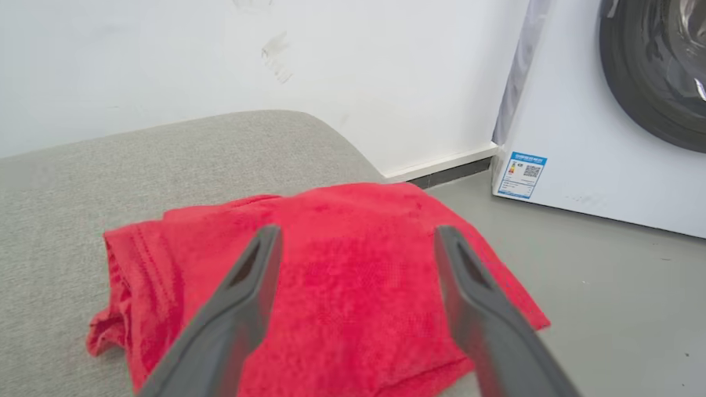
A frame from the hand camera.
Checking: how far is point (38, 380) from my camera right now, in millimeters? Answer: 178 mm.
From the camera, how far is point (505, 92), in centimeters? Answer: 85 cm.
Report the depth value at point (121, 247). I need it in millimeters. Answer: 188 mm.
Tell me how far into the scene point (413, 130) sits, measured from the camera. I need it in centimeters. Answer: 79 cm.
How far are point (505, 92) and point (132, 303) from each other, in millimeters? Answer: 852 mm.
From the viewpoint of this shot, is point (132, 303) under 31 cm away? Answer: Yes.
